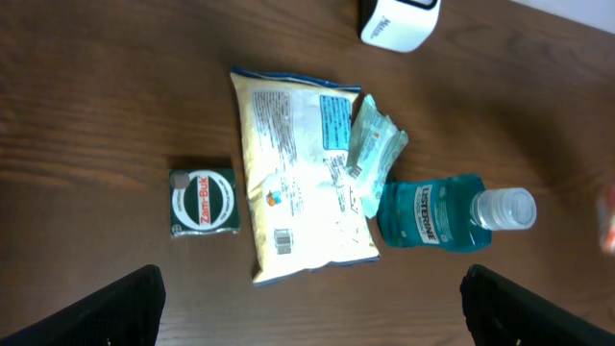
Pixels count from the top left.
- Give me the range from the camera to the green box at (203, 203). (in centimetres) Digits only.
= 29.1
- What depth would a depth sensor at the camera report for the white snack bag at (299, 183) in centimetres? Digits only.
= 30.6
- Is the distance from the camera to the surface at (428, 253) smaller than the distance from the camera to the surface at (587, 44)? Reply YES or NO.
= YES.
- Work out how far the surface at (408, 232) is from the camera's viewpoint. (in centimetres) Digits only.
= 33.1
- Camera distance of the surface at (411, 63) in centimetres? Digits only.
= 44.1
